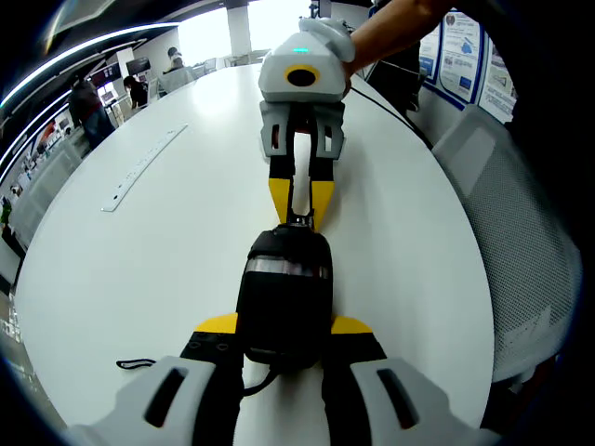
closest between point <441, 308> and point <291, 383>:
point <291, 383>
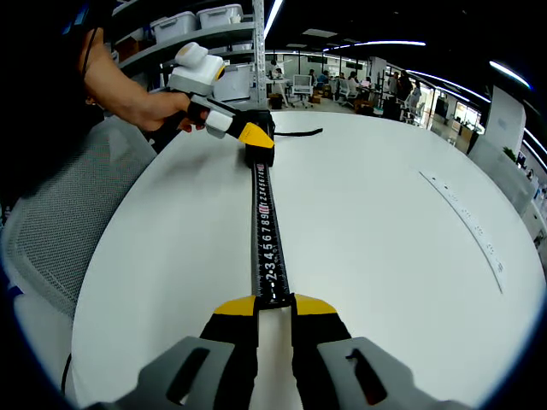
closest between point <370, 87> and point <237, 310>:
point <237, 310>
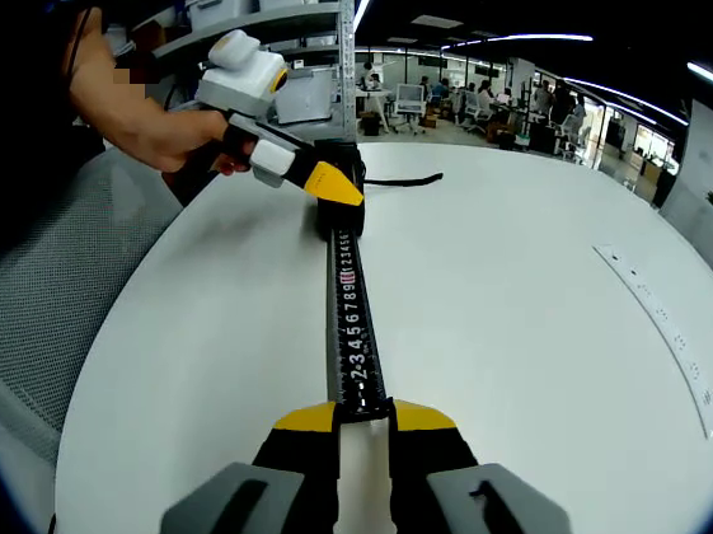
closest between point <509, 193> and point <403, 308>:
point <403, 308>
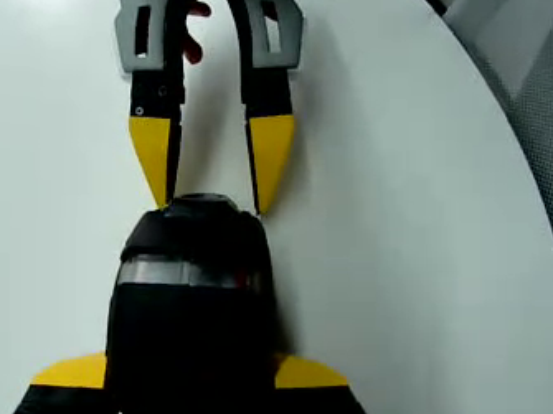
closest between point <380, 276> and the case near <190, 320>:
the case near <190, 320>
